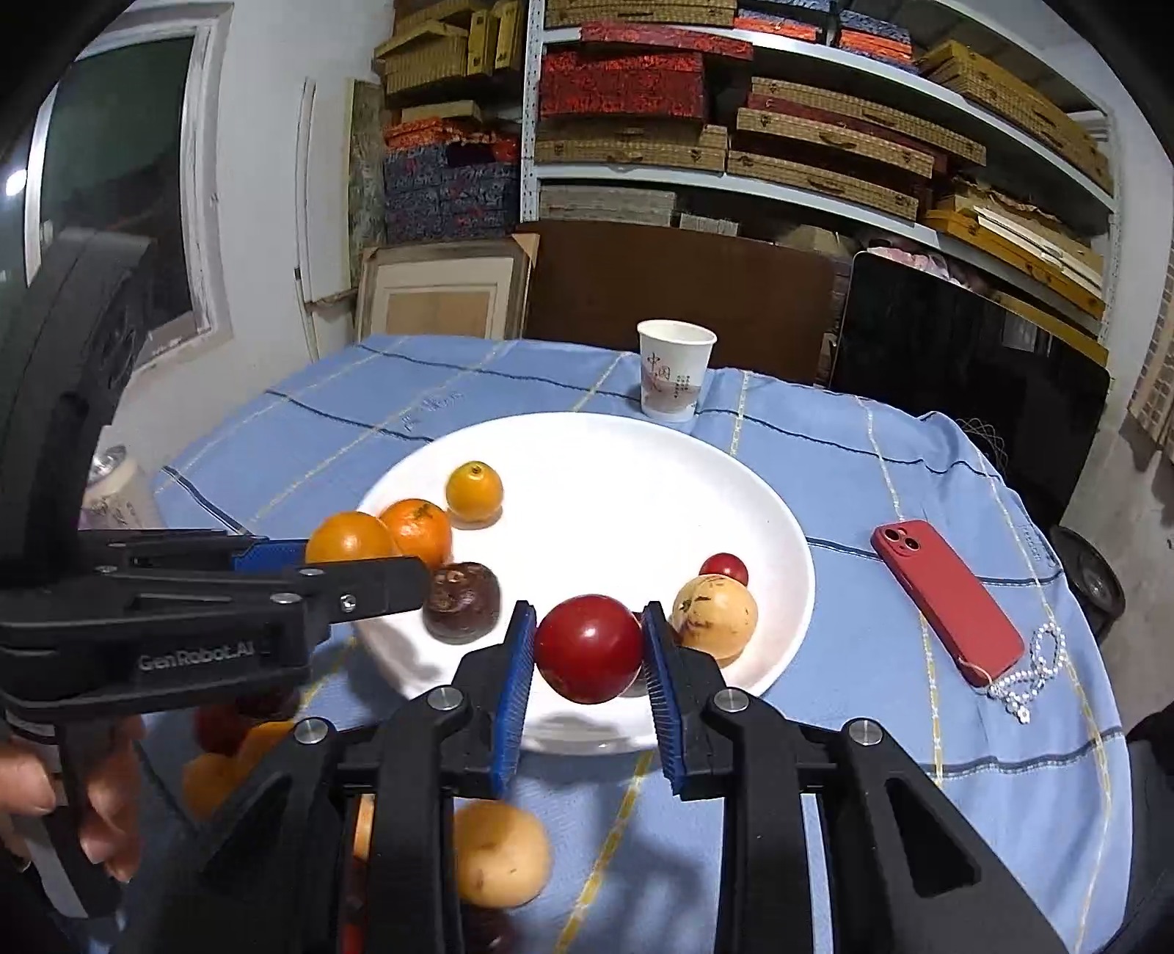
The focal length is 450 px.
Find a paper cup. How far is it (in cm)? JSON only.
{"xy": [674, 349], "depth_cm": 37.0}
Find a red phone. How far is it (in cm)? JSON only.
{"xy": [963, 614], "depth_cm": 21.9}
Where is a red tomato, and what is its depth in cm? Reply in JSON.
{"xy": [588, 647], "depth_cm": 10.6}
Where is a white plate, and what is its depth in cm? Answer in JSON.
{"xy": [617, 508], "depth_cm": 30.1}
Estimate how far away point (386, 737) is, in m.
0.067
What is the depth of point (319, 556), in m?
0.135
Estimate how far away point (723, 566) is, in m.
0.225
